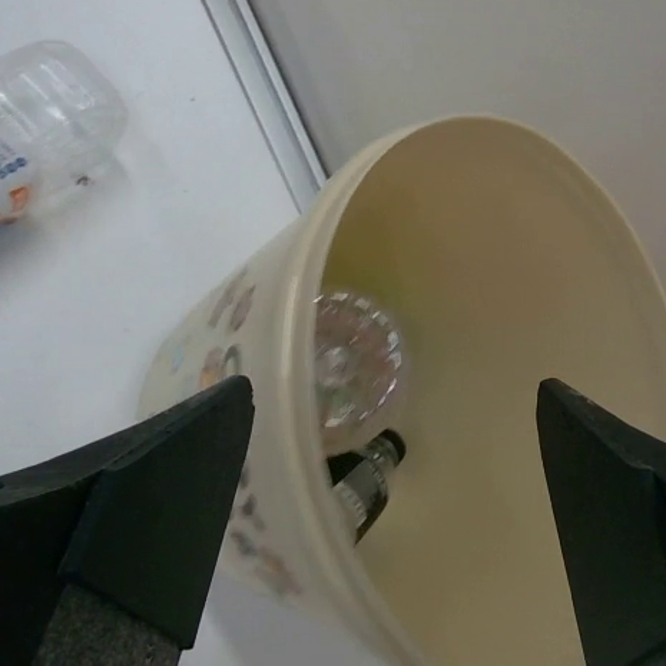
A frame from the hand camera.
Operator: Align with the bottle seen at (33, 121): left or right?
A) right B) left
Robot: B)
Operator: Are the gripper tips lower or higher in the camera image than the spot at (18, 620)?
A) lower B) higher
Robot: B)
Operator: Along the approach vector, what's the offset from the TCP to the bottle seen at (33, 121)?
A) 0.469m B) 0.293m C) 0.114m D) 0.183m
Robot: D)
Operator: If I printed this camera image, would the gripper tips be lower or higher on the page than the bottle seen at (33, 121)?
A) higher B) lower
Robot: B)
